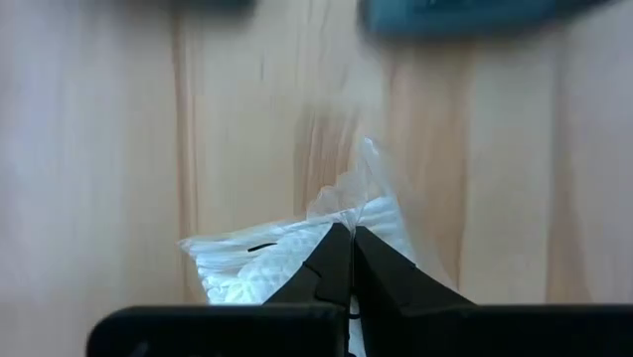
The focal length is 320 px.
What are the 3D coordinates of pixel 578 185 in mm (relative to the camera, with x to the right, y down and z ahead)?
(131, 3, 157)

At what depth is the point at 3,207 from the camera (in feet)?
0.503

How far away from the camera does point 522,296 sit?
0.523 feet

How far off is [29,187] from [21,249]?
1.19 inches

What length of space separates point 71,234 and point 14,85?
74 millimetres

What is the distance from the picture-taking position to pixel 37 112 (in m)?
0.152

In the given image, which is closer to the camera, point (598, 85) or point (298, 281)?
point (298, 281)

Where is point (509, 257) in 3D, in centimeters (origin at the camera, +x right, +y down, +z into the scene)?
(9.6, 3.9, 15.8)

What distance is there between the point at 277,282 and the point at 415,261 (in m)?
0.075

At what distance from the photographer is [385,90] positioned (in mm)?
154

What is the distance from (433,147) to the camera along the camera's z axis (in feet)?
0.510

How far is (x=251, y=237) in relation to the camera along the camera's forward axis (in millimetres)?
151

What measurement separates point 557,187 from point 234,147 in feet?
0.527

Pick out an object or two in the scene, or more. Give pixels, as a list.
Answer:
- small white packet [297, 254]

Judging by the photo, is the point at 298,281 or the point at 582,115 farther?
the point at 582,115

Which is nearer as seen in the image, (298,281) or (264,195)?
(298,281)

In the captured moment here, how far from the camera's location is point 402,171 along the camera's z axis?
0.511ft

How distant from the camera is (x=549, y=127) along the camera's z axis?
0.512ft
